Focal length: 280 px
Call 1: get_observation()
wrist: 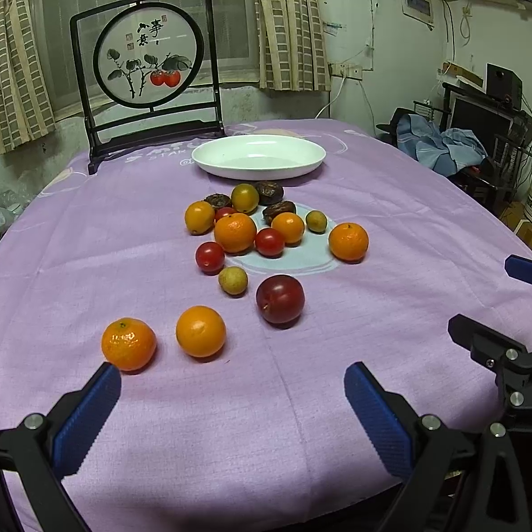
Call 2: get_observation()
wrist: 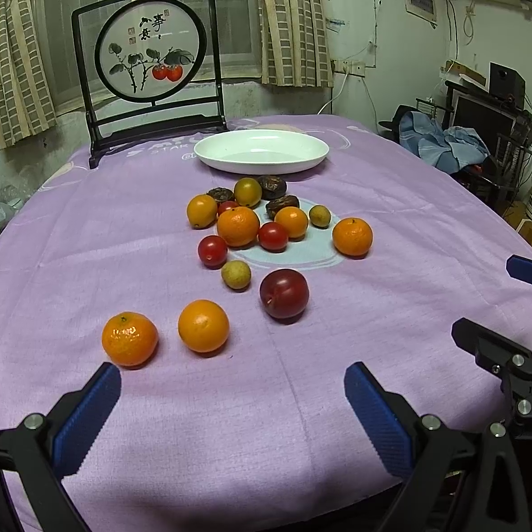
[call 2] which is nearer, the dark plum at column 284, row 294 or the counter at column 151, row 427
The counter
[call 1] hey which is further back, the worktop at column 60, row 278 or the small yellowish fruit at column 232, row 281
The worktop
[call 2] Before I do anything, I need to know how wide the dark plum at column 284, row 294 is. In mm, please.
About 37mm
